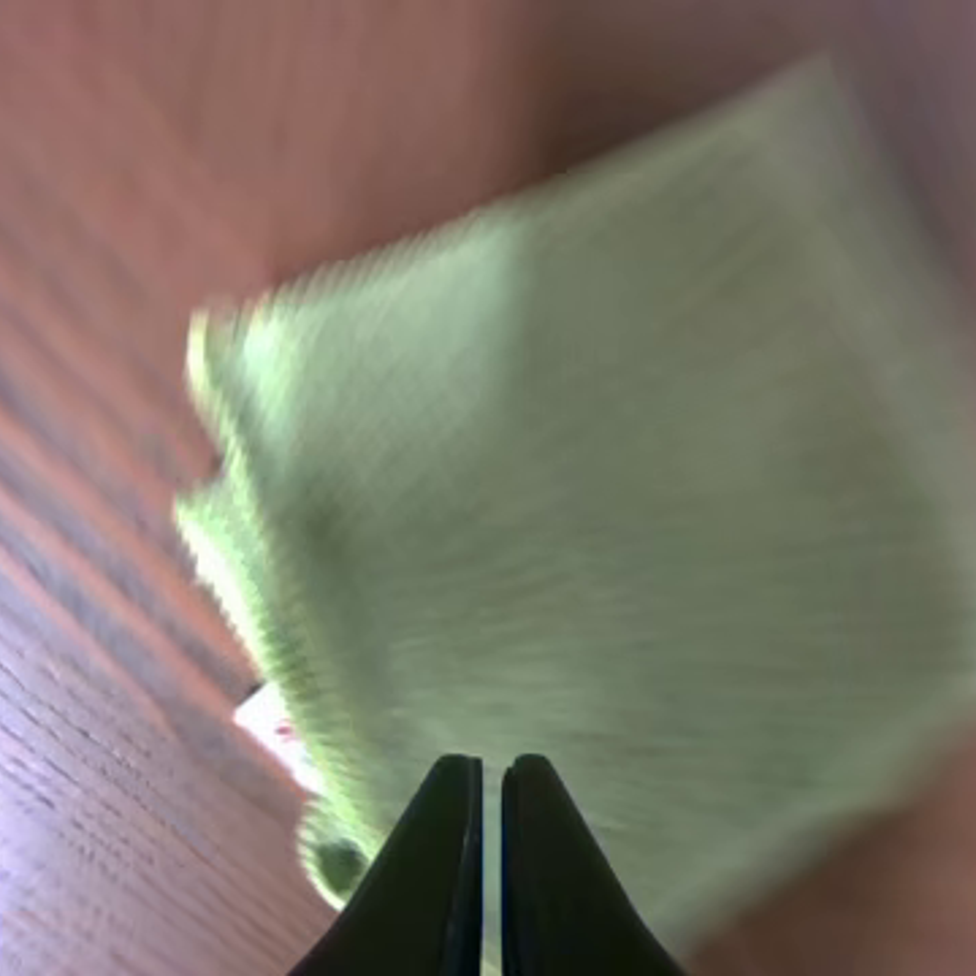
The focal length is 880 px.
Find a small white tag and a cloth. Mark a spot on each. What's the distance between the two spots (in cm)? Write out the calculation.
Small white tag: pixel (258, 717), depth ≈ 17.1 cm
Cloth: pixel (608, 524), depth ≈ 19.2 cm
Gap across the image ≈ 8.0 cm
Depth gap = 19.2 - 17.1 = 2.1 cm
Total distance = √(gap across the image² + depth gap²) = √(8.0² + 2.1²) = 8.3 cm
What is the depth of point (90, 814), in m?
0.163
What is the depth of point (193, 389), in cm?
16.4
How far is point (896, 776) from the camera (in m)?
0.221
